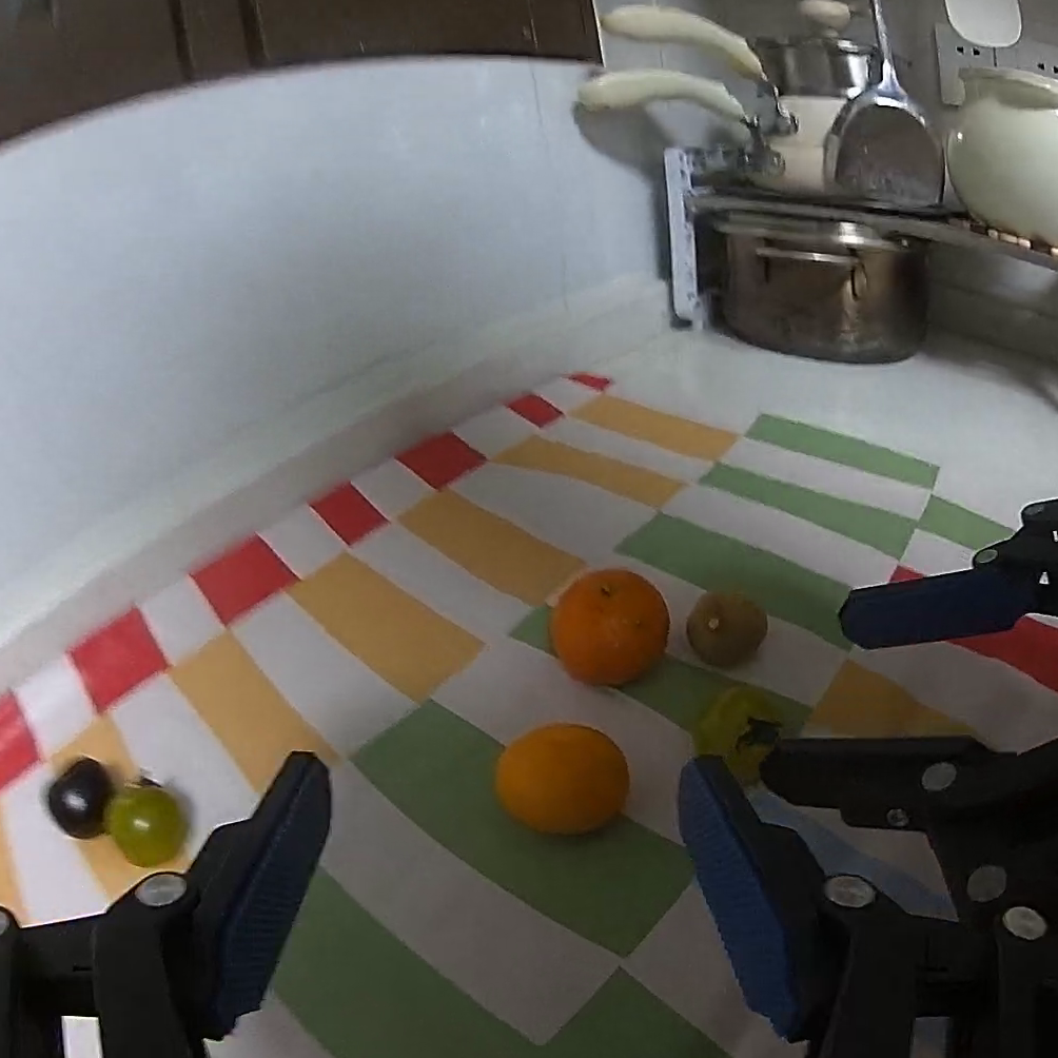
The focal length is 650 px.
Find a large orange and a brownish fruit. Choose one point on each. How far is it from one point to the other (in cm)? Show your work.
Large orange: pixel (607, 616), depth ≈ 21.2 cm
Brownish fruit: pixel (724, 626), depth ≈ 21.2 cm
Gap in the image plane ≈ 4.1 cm
Depth gap = 21.2 - 21.2 = 0.0 cm
Distance = sqrt(gap in the image plane^2 + depth gap^2) = sqrt(4.1^2 + 0.0^2) = 4.1 cm
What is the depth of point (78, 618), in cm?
26.1
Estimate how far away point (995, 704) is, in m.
0.18
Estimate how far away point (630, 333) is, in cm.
49.8
